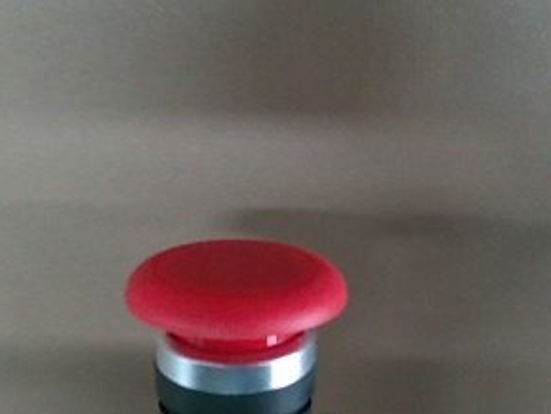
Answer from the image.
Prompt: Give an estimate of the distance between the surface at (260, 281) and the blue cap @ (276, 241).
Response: No blue cap in view, so I can't say.

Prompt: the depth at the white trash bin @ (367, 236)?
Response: I don't see any white trash bin in this image.

Prompt: Give a pixel on a red cap, and its distance along the optical axis in m.
Response: (237, 289), 0.123 m

Prompt: How far is the surface at (142, 296) from where the picture was taken?
Response: 0.123 m.

